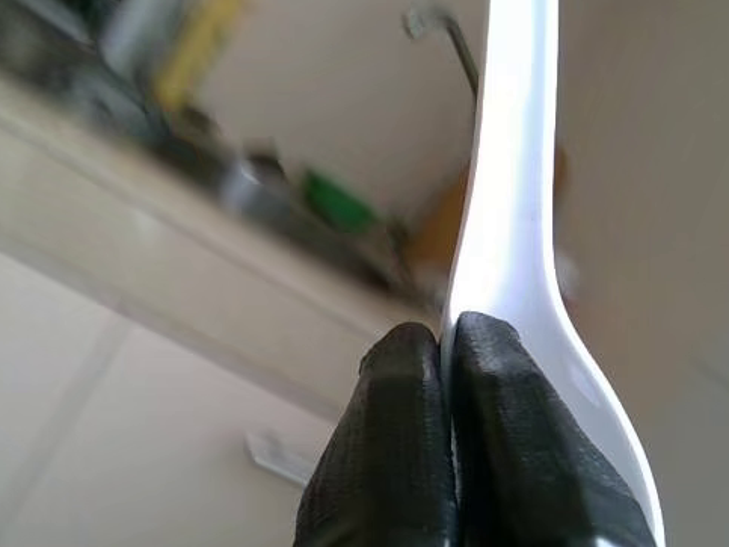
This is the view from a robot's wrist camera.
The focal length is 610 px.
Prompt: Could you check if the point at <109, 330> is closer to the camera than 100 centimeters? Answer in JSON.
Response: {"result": true}

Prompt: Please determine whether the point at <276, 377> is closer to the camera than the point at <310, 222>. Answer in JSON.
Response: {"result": true}

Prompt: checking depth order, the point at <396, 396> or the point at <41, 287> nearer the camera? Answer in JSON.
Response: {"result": "point at <396, 396>"}

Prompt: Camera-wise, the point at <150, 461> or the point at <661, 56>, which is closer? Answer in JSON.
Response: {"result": "point at <150, 461>"}

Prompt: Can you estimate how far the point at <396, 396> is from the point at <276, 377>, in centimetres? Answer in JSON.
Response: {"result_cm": 43.4}

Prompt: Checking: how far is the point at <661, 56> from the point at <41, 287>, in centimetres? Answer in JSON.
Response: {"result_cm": 83.0}

